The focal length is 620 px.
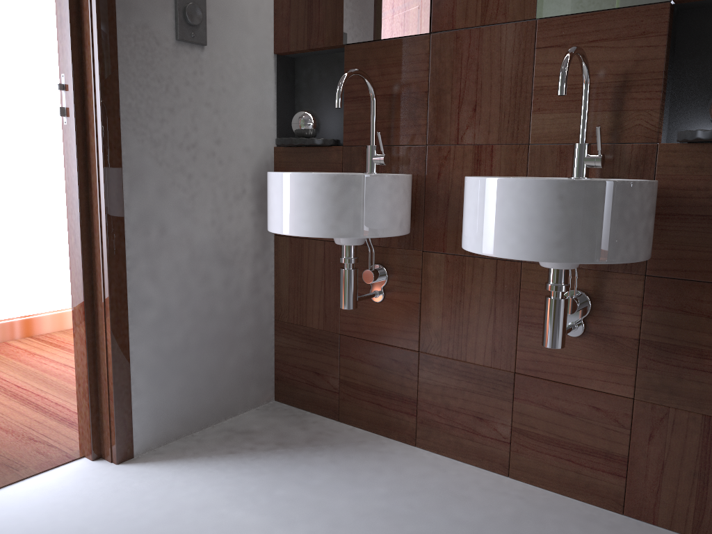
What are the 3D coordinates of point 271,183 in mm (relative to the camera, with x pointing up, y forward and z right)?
(229, 1689, -231)

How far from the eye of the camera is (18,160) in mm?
3025

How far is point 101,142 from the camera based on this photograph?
5.53ft

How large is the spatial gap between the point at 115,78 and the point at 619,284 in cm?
144

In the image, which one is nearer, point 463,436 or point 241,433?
point 463,436

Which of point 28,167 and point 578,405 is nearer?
point 578,405

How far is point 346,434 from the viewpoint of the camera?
207 cm

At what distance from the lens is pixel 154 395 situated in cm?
191

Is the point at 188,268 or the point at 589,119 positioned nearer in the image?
the point at 589,119

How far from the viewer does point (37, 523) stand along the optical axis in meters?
1.52

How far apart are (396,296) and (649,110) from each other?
0.88 m

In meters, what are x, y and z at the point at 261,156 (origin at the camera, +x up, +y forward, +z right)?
(0.39, 2.16, -0.33)

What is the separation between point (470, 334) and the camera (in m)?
1.82

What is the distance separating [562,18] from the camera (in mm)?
1556

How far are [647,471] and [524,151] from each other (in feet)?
2.89

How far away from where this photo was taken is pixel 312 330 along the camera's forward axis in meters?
2.19

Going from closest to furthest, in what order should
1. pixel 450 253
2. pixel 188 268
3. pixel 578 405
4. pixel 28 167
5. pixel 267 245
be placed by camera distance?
pixel 578 405
pixel 450 253
pixel 188 268
pixel 267 245
pixel 28 167

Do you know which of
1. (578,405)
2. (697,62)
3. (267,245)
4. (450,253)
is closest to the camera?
(697,62)

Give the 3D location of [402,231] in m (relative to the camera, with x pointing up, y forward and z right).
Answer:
(0.10, 1.70, 0.13)

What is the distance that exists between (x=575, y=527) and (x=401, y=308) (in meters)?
0.77

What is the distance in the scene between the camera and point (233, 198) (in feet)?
6.83

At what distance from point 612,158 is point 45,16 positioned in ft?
9.29

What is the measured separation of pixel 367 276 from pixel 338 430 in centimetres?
56
